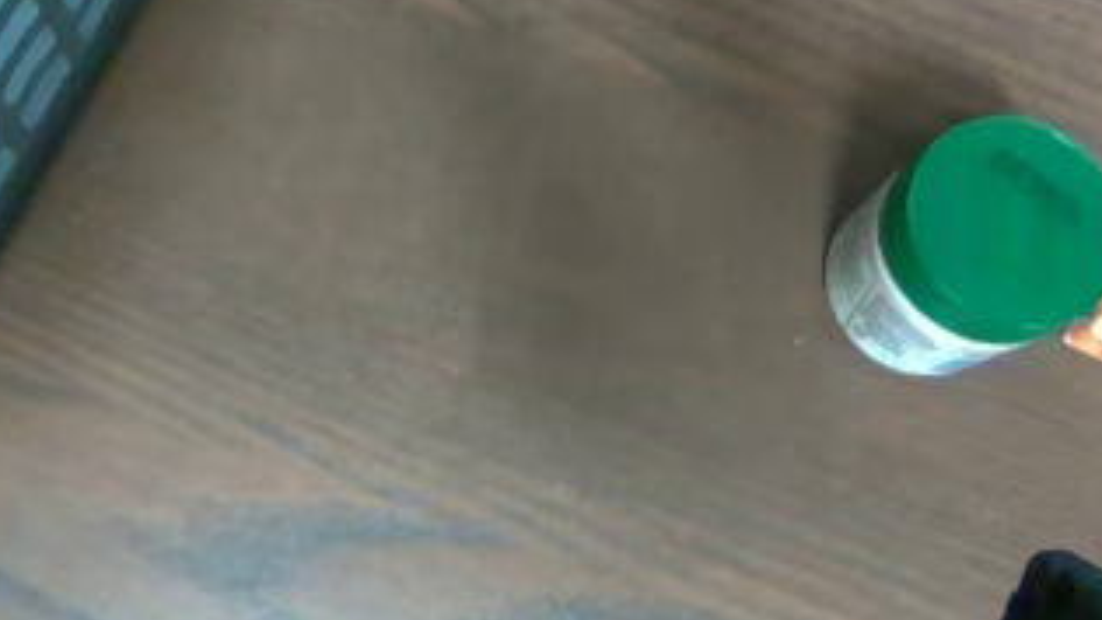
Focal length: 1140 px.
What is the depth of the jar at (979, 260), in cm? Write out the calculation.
Real size ~ 6.3 cm
Edge pixels: (925, 151), (1022, 345)
Size in the image = sqrt((1022 - 925)**2 + (345 - 151)**2) = 217 px
Depth = focal length * real size / size in the image = 1140 * 6.3 / 217 = 33.1 cm
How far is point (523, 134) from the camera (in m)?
0.428
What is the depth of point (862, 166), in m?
0.426
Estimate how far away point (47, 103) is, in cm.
38.0
